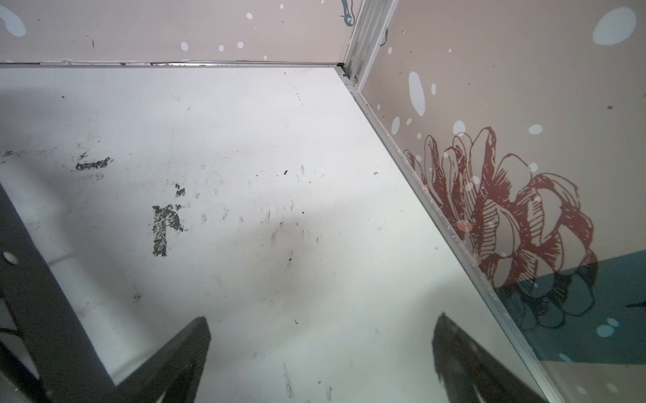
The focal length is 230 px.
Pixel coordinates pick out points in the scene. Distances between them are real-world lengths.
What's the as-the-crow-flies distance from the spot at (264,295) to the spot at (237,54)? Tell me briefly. Close to 0.353 meters.
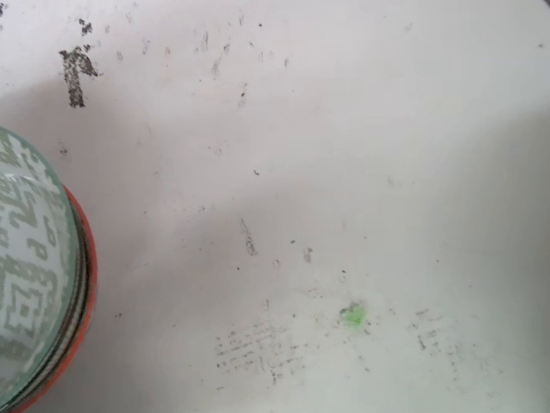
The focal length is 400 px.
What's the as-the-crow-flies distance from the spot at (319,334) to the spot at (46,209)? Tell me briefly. Close to 0.148 meters.
